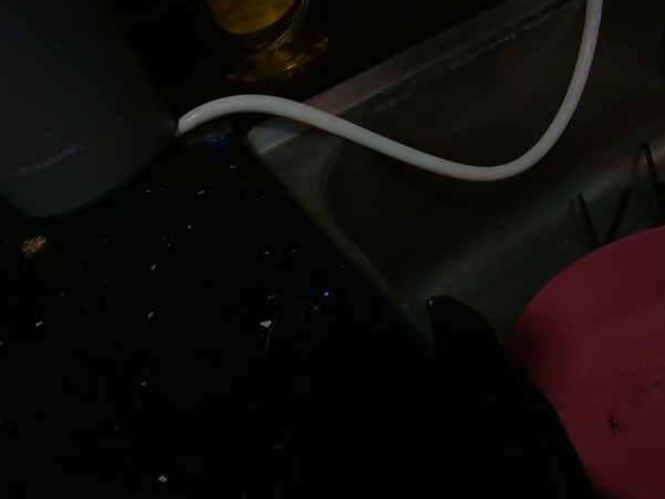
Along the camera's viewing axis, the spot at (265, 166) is 24.0 cm out.
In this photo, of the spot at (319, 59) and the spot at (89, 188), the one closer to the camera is the spot at (89, 188).
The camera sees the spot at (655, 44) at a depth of 39.0 cm.
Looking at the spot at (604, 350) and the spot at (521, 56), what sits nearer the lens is the spot at (604, 350).
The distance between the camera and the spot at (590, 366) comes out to 25.1 cm.
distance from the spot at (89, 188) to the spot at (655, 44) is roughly 46.7 cm
